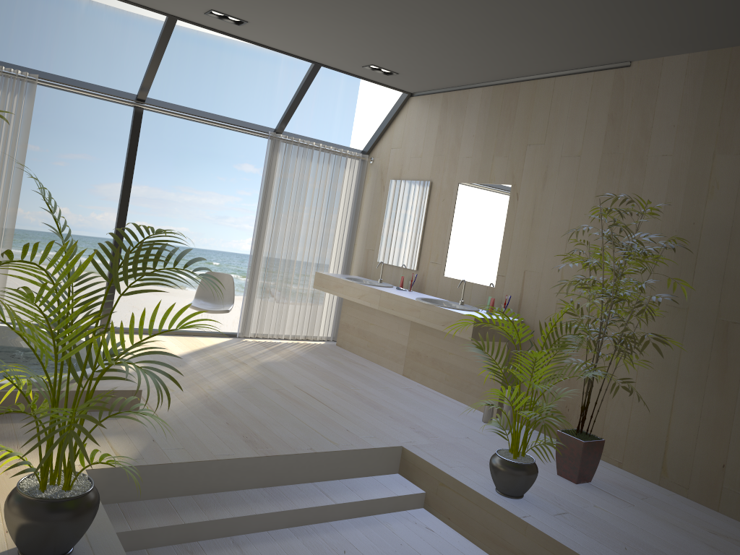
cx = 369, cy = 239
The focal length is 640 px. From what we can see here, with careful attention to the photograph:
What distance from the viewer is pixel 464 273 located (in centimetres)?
565

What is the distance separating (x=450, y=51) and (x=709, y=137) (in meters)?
1.96

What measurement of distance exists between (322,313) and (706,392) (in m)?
3.96

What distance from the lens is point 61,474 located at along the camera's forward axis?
90.9 inches

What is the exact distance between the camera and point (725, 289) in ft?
12.5

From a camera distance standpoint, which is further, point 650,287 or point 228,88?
point 228,88

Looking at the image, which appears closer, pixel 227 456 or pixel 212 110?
pixel 227 456

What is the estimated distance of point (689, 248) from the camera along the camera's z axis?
4.01 m

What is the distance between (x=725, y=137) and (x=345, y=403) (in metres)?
3.09

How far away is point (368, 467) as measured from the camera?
12.5 feet

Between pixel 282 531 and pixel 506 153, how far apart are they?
11.5 feet

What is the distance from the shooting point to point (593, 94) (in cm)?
475

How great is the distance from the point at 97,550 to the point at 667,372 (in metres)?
3.35

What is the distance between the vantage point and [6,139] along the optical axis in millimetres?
5081

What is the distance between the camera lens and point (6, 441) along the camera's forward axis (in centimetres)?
308

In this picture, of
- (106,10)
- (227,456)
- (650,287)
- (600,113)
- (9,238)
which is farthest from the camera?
(106,10)

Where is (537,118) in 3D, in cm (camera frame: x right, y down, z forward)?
(135, -98, 518)

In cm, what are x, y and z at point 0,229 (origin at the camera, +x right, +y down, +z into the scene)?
(-297, -8, 514)

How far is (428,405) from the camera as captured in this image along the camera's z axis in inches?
198

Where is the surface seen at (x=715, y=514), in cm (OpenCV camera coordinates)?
(196, 156, 364)

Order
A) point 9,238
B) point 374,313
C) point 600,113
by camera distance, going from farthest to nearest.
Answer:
point 374,313
point 9,238
point 600,113

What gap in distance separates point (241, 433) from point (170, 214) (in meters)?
13.0

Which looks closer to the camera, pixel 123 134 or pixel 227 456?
pixel 227 456
